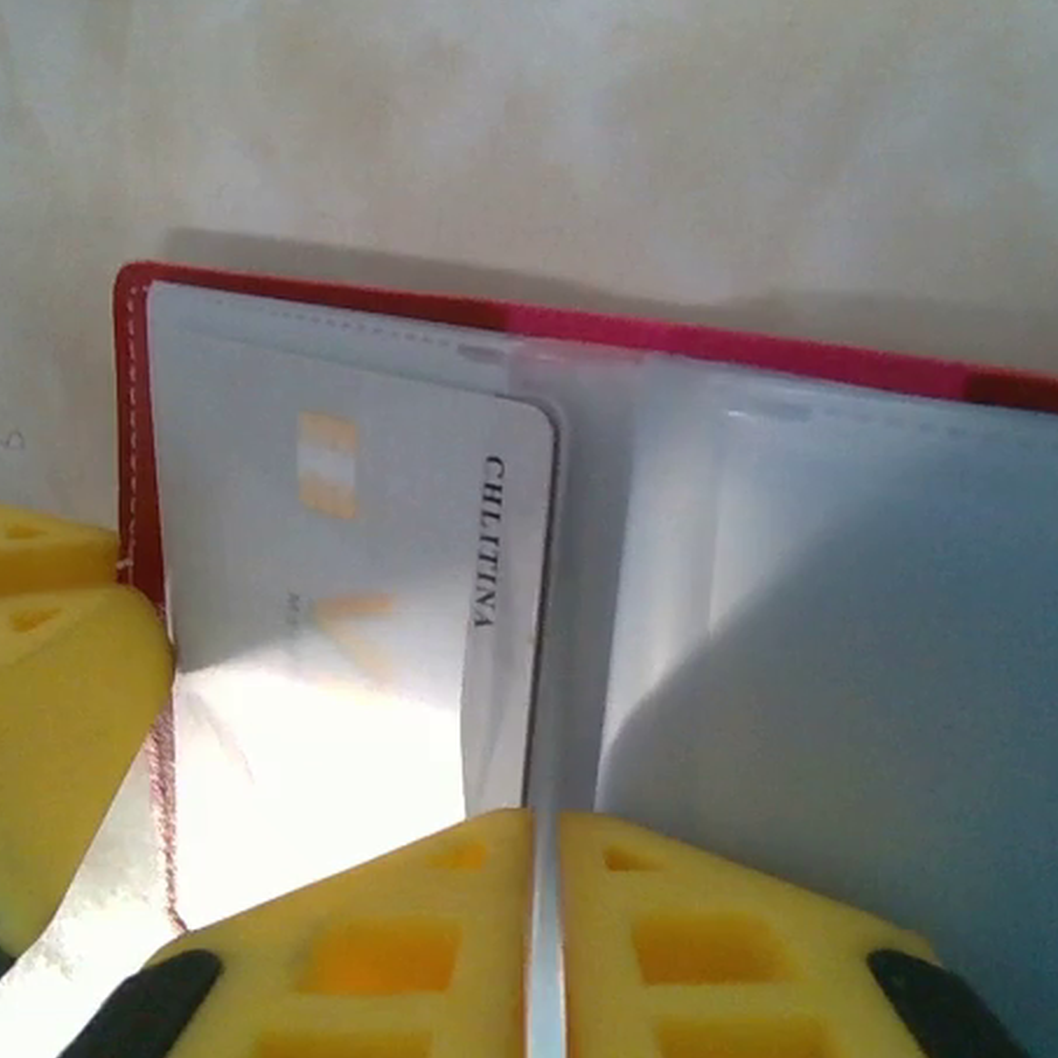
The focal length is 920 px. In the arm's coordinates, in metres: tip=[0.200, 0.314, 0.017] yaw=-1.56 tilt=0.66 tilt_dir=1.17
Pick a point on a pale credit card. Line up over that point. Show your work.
Pale credit card: at (358, 512)
Where the gripper would land: (561, 845)
Gap right in the image ≈ -0.028 m
Gap up in the image ≈ 0.032 m
Image right, in the arm's axes = (cos(yaw), sin(yaw)) = (cos(-1.56), sin(-1.56)) = (0.011, -1.000)
Image up, in the arm's axes = (-sin(yaw), cos(yaw)) = (1.000, 0.011)
Move = gap right × image right + gap up × image up = -0.028 × (0.011, -1.000) + 0.032 × (1.000, 0.011) = (0.032, 0.028) m
Target = tip + move = (0.200, 0.314) + (0.032, 0.028) = (0.232, 0.342) m
Length of the move = √(0.032² + 0.028²) = 0.043 m
Already lined up (within 0.02 m)? 0.043 ≥ 0.02, so no
